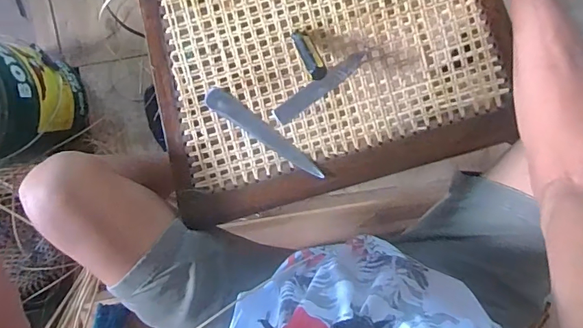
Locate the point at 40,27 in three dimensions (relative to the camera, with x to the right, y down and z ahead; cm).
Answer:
(-59.1, -32.1, 101.6)

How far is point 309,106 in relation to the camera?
561mm

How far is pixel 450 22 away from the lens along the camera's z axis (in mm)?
544

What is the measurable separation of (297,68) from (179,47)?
0.518 feet

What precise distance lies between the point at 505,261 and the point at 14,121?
2.731 feet

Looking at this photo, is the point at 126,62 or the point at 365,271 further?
the point at 126,62

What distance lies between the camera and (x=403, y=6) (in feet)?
1.794

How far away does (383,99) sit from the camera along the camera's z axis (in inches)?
21.83

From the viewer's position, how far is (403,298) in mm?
426

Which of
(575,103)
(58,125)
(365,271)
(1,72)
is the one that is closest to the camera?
(575,103)

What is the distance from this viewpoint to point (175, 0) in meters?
0.562

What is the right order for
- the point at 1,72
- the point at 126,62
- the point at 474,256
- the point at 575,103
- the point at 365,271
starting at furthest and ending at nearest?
the point at 126,62, the point at 1,72, the point at 474,256, the point at 365,271, the point at 575,103

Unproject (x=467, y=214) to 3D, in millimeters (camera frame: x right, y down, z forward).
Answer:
(229, 66, 561)

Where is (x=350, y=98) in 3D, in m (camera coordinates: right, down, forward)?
(0.077, -0.085, 0.558)

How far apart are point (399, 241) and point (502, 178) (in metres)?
0.159

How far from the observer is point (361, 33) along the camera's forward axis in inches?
21.72

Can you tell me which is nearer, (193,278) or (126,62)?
(193,278)

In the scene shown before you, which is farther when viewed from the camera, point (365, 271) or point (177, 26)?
point (177, 26)

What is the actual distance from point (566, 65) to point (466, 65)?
15.5 centimetres

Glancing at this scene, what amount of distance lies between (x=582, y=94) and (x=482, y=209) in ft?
0.661

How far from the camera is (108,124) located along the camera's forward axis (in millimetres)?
1028

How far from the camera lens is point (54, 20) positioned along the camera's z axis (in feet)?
3.326

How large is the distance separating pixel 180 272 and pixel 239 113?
217mm
